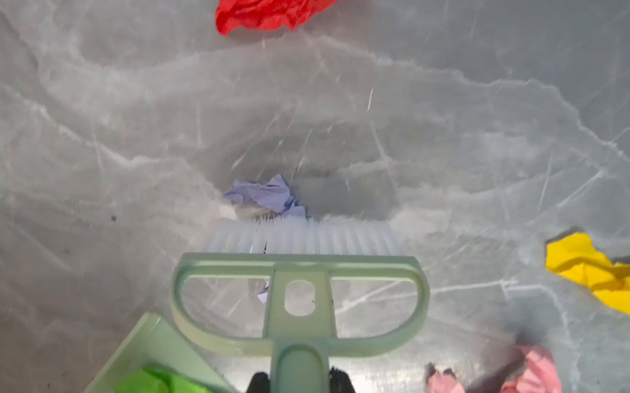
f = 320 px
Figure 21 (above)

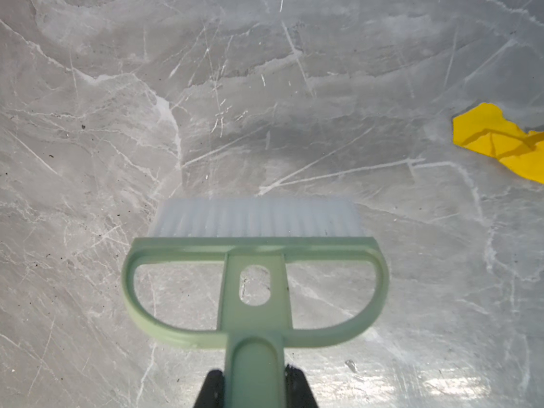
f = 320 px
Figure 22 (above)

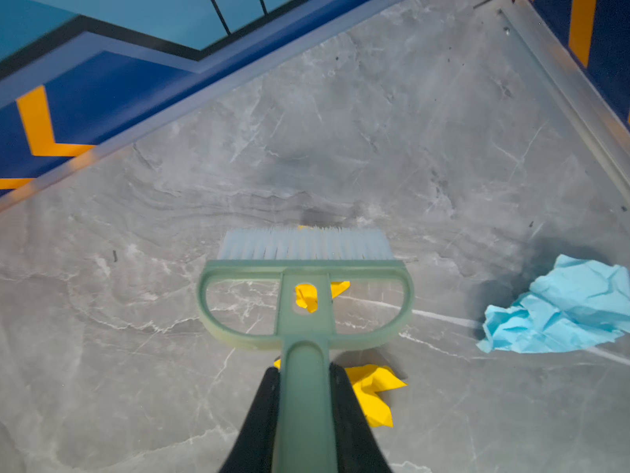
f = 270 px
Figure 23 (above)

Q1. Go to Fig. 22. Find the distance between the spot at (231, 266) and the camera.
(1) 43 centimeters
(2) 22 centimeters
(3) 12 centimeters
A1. 3

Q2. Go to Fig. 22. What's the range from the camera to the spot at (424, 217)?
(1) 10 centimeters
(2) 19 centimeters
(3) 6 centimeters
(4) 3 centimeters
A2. 2

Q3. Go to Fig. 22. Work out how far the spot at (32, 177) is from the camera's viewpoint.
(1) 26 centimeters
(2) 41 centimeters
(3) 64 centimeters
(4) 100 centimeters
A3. 1

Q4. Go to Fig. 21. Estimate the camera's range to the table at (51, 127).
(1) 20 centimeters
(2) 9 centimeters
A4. 1

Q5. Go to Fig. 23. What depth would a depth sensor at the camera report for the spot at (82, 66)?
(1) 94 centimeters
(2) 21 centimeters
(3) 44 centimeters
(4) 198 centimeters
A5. 2

